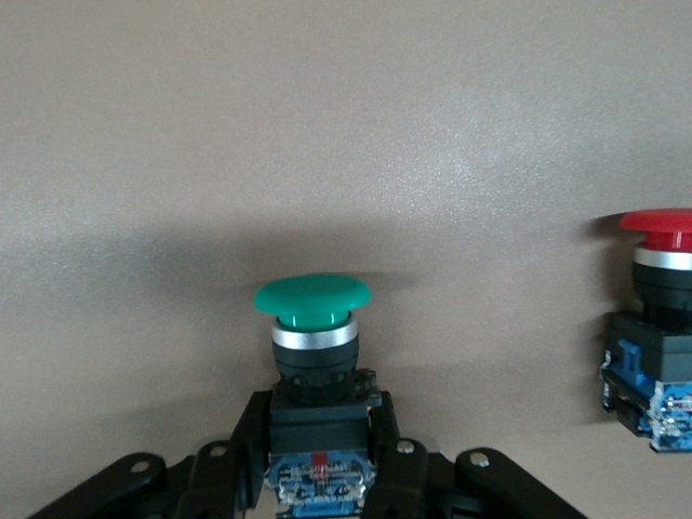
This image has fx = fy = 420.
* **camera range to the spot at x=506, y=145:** 0.150 m.
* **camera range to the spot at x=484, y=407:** 0.161 m.
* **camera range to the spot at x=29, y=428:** 0.163 m.
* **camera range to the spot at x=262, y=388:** 0.161 m.
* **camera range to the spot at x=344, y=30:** 0.147 m.
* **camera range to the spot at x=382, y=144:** 0.151 m.
